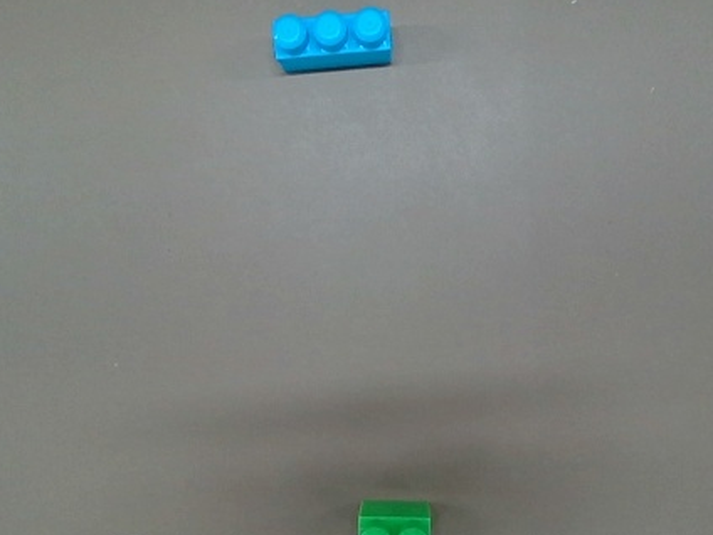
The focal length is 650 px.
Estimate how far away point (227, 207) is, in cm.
57.1
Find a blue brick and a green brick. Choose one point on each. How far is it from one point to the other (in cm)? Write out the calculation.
Blue brick: pixel (330, 37), depth ≈ 50.8 cm
Green brick: pixel (394, 527), depth ≈ 55.7 cm
Difference in the image plane ≈ 40.2 cm
Depth difference = 55.7 - 50.8 = 4.9 cm
Distance = sqrt(difference in the image plane^2 + depth difference^2) = sqrt(40.2^2 + 4.9^2) = 40.5 cm
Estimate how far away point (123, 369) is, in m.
0.586
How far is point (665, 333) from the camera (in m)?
0.579
